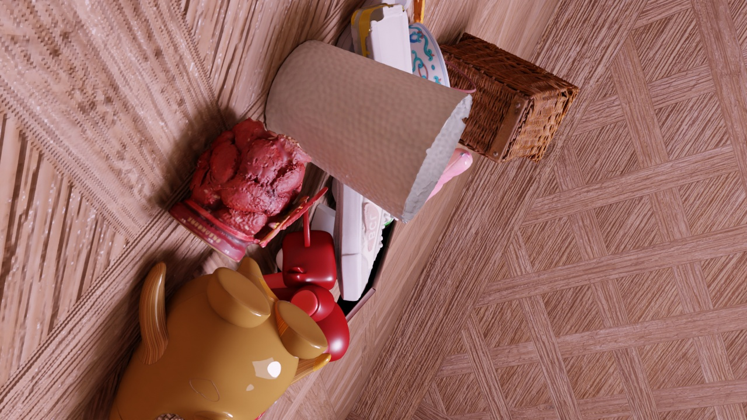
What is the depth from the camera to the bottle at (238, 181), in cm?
44.8
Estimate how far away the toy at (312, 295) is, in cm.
67.5
